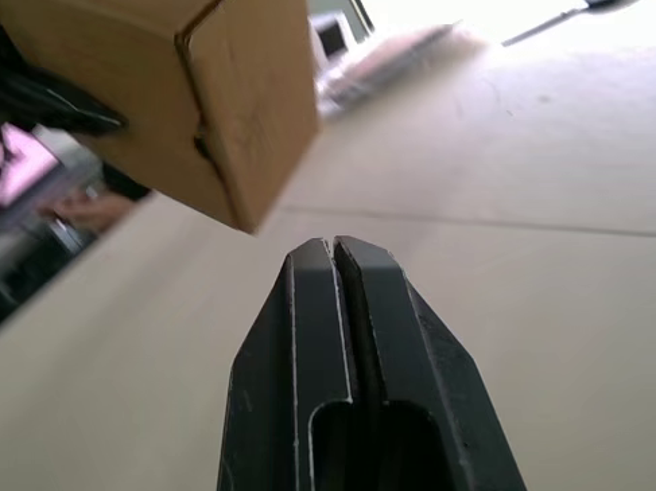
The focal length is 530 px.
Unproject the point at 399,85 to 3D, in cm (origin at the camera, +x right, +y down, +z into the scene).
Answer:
(7.6, -17.0, 55.6)

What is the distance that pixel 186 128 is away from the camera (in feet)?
0.592

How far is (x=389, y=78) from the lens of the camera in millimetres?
568

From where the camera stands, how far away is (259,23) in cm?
17.2

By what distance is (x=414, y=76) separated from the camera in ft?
1.808

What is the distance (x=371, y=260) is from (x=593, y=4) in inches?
19.73

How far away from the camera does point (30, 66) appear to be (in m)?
0.205

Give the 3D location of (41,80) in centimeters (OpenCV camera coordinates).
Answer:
(-11.6, -6.7, 20.3)

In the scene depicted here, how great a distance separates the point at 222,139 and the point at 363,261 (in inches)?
4.42

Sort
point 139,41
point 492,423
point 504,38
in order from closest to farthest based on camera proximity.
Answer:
point 492,423 < point 139,41 < point 504,38

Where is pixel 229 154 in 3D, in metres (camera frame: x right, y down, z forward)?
(-0.035, -0.032, 0.183)

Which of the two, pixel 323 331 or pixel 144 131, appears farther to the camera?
pixel 144 131

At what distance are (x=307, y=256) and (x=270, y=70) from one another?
12.1 cm

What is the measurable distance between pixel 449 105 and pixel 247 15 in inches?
13.40

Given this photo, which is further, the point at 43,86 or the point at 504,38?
the point at 504,38

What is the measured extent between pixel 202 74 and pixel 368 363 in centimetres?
12.3

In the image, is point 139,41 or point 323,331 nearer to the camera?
point 323,331

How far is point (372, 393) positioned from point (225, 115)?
132 millimetres

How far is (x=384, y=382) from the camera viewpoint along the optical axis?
6.3cm

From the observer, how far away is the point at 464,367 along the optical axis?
0.068 m

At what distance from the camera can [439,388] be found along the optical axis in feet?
0.207

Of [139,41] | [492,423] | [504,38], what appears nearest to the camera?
[492,423]

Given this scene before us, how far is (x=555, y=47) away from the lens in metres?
0.445
